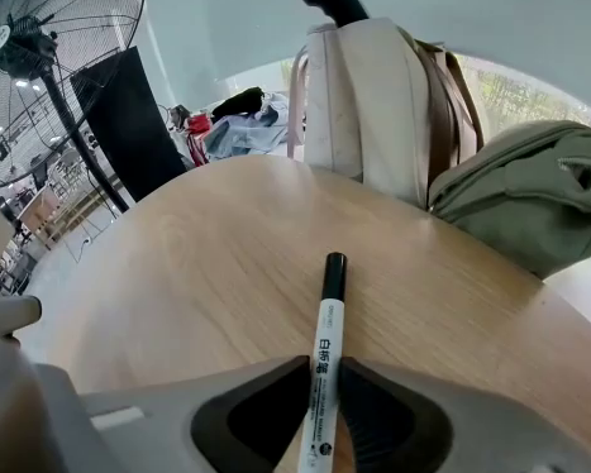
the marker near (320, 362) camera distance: 9.4 cm
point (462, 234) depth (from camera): 14.1 cm
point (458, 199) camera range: 14.0 cm
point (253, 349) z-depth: 11.3 cm
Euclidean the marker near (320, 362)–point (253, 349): 4.6 cm
